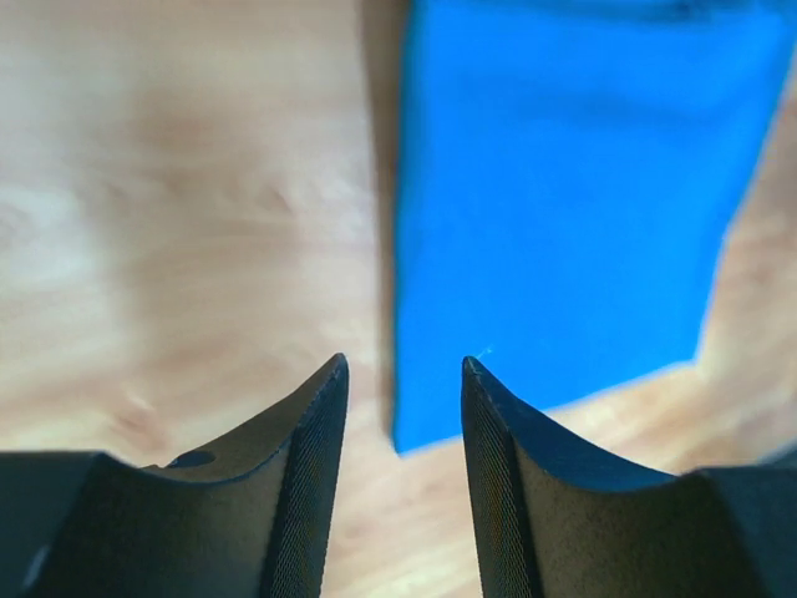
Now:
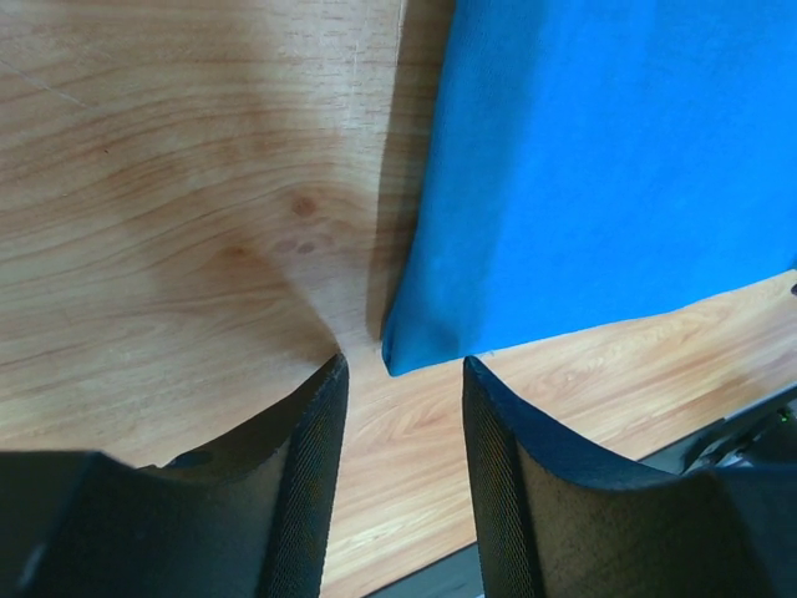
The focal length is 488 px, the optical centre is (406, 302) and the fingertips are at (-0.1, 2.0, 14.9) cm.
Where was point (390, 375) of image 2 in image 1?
[399, 457]
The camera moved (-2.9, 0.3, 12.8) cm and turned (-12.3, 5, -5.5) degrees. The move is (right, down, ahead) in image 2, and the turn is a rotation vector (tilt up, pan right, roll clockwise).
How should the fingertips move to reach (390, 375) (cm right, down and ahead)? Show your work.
Match in image 1: (399, 457)
Lens distortion: small
With the camera's turn undone = (399, 457) rotated by (12.3, -5, 5.5) degrees = (348, 345)
Disparity in x = 348 − 390 = -42 px
Pixels from centre = 348 − 406 = -58 px
Depth = (focal length × move right − pixels from centre × move ahead) ÷ disparity = (488 × (-2.9) − (-58) × 12.8) ÷ (-42) = (-1415.2 − (-742.4)) ÷ (-42) = -672.8 ÷ (-42) = 16.0 cm
Right of the camera = (x − centre x) × depth ÷ focal length = (390 − 406) × 16.0 ÷ 488 = -0.5 cm
Down from the camera = (y − centre y) × depth ÷ focal length = (375 − 302) × 16.0 ÷ 488 = 2.4 cm
From the fingertips = (right, down, depth) − fingertips = (-0.5, 2.4, 16.0) − (-0.1, 2.0, 14.9) = (-0.4, 0.4, 1.1) cm
Would the fingertips close on that exact spot? maybe
